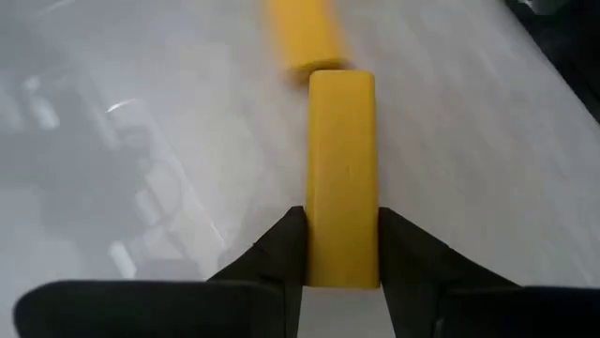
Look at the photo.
Measure the width of the yellow block at (342, 145) from the image. 23 millimeters
What's the span of the yellow block at (342, 145) along its longest direction? 73 millimeters
Checking: how far is the yellow block at (342, 145) from my camera right now? 104 millimeters
